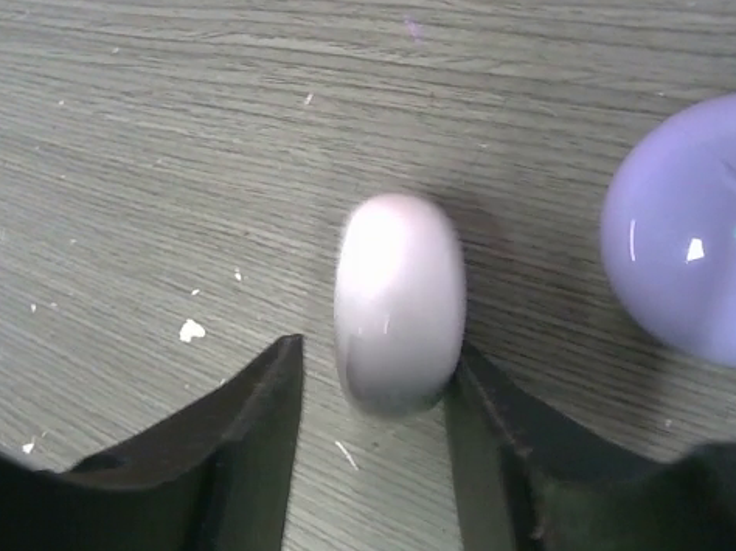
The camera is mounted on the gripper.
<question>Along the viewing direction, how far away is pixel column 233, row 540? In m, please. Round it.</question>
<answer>0.09 m</answer>
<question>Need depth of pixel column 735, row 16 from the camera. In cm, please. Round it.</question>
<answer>12 cm</answer>
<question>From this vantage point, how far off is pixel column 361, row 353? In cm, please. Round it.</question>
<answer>12 cm</answer>
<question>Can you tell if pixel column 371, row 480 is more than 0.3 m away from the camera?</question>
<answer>No</answer>
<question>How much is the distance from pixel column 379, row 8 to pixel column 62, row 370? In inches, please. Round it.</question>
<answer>7 in</answer>
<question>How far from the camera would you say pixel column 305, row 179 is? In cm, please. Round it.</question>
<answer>17 cm</answer>
